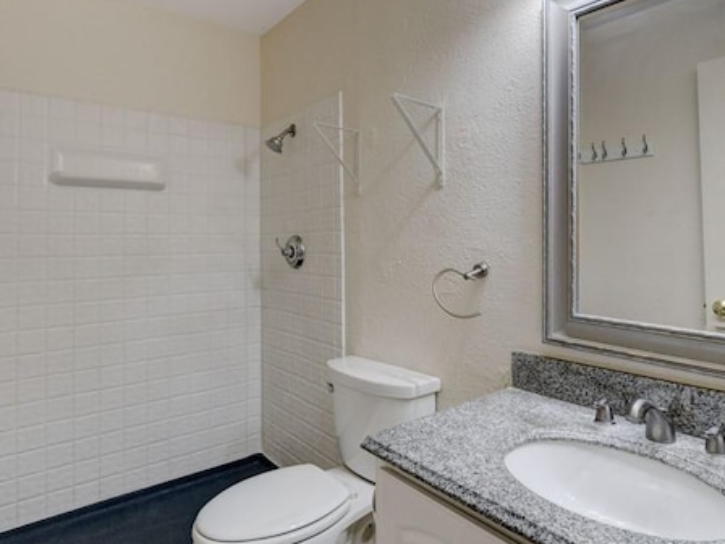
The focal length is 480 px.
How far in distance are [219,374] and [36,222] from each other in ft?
3.40

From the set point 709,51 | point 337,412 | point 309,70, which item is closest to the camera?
point 709,51

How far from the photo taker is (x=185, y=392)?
7.47 feet

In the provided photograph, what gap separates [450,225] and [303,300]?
0.93 metres

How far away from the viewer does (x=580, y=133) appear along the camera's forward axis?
111 centimetres

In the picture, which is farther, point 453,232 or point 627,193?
point 453,232

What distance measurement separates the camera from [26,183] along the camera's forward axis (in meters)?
1.87

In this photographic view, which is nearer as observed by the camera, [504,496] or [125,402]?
[504,496]

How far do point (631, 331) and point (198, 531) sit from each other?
3.91ft

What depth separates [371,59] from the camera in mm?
1725

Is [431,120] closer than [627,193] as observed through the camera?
No

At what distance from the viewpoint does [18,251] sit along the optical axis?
187 cm

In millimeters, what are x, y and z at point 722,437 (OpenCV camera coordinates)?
(645, 296, 866)

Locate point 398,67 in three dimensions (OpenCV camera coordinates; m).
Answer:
(0.12, -0.71, 1.61)

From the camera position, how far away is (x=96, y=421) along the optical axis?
2.06 m

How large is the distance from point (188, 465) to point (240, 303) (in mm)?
796

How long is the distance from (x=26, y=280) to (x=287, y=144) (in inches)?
47.8

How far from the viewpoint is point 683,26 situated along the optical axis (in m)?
0.96

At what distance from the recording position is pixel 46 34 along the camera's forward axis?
1.90m

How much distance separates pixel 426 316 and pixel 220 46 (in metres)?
1.75

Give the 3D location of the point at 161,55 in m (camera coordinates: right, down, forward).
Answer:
(-0.94, -1.01, 2.17)

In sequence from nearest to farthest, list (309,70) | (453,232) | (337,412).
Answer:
(453,232) < (337,412) < (309,70)

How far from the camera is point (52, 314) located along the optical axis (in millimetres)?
1948
